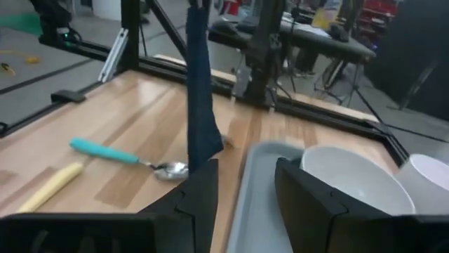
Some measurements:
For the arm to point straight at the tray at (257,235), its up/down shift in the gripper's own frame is 7.3 in down.
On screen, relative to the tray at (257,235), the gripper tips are higher.
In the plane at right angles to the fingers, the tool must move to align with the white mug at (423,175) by 11.3 in to the right and 5.2 in down.
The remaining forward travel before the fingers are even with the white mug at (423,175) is 7.8 in.
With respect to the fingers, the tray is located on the right.
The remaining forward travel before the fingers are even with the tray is 5.4 in.
